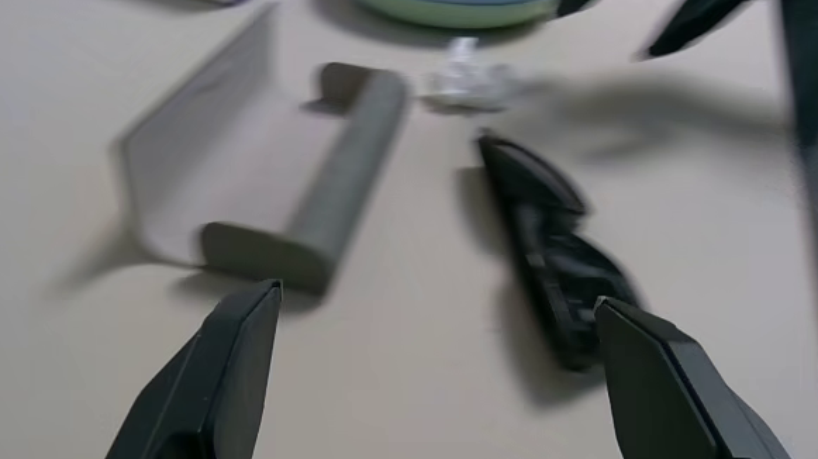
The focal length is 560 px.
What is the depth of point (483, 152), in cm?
29.5
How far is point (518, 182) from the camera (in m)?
0.28
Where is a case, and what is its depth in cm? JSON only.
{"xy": [276, 171], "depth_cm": 29.0}
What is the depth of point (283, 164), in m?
0.29
